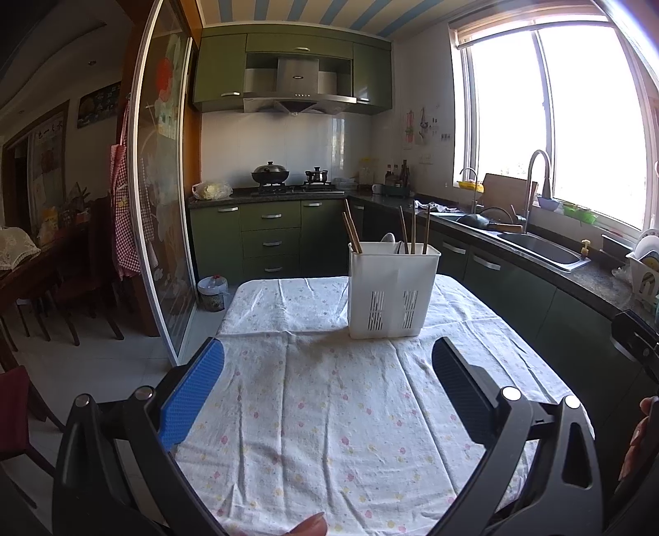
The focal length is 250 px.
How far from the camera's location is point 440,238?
1027 mm

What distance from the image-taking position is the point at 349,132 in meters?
2.316

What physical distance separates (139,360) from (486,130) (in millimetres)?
2697

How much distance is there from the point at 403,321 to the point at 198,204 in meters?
1.750

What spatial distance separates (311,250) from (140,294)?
53.47 inches

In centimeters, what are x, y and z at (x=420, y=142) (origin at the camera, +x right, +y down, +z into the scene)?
(76.2, -104.2, 178.8)

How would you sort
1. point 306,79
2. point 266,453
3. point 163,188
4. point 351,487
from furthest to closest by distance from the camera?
1. point 306,79
2. point 163,188
3. point 266,453
4. point 351,487

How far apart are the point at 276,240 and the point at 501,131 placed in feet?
6.041

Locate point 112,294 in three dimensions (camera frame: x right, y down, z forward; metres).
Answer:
(-1.909, 0.217, 1.646)

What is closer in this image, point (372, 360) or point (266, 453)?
point (266, 453)

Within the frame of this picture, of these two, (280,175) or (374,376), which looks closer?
(374,376)

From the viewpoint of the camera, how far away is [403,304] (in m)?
0.400

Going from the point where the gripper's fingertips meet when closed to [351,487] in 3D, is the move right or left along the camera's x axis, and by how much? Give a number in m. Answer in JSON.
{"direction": "right", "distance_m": 0.025}

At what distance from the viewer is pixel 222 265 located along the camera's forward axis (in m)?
1.904

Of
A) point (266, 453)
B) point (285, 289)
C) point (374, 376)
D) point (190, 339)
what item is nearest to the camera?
point (266, 453)

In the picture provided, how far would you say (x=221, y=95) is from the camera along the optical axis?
153.4 cm

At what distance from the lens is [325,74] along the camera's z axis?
197.8 cm

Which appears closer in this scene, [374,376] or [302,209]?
[374,376]

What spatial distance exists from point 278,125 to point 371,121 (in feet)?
3.213

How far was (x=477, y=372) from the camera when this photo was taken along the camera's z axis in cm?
7.7

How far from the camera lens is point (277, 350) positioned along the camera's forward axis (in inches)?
15.46

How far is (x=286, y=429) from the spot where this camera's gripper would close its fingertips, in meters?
0.204

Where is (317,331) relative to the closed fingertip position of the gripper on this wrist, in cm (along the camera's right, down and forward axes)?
(-1.8, 7.5, 31.5)

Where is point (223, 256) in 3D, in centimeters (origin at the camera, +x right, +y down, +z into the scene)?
(-82.1, -10.6, 187.9)

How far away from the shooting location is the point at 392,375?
1.123 feet

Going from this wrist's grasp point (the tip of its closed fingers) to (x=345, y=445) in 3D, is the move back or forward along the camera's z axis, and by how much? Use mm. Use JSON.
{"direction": "forward", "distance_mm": 107}

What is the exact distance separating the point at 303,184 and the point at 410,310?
6.526 feet
